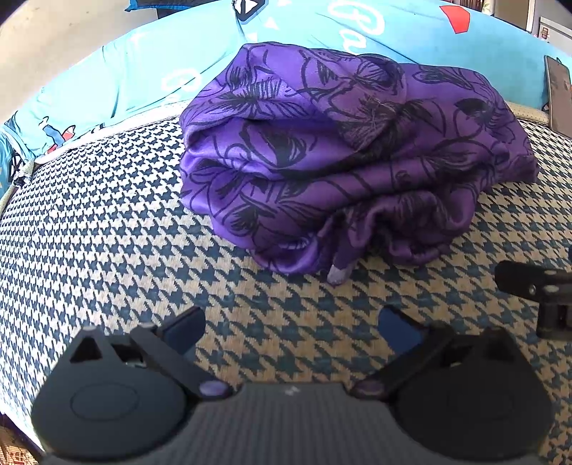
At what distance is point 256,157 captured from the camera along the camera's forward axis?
0.153m

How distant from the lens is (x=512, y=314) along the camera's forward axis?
6.01 inches

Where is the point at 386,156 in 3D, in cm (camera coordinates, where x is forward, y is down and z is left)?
(15.1, -5.6, -5.9)

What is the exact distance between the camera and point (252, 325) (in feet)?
0.596

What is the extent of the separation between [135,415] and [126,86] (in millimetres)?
520

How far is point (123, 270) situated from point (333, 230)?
19.8cm

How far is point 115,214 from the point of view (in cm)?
26.3

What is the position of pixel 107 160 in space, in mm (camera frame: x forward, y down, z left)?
(330, -135, 289)

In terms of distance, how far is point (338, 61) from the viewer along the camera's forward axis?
152mm

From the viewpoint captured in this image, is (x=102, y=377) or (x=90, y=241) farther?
(x=90, y=241)

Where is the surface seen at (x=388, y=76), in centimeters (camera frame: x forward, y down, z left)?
(15.2, -12.1, -6.9)

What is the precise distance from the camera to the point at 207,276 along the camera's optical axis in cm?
20.9

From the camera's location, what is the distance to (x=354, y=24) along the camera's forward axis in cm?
27.9

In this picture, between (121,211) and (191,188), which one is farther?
(121,211)

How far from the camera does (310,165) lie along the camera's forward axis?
153 millimetres

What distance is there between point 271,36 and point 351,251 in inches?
13.70

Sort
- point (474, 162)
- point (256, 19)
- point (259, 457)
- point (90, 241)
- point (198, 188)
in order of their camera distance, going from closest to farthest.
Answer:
point (259, 457) → point (474, 162) → point (198, 188) → point (90, 241) → point (256, 19)

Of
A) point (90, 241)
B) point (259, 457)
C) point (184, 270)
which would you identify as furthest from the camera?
point (90, 241)

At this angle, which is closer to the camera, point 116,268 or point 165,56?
point 116,268

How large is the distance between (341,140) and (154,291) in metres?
0.189

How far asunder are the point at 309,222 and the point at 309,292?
55mm

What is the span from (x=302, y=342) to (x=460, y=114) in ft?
0.623

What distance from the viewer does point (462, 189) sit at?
0.149 metres
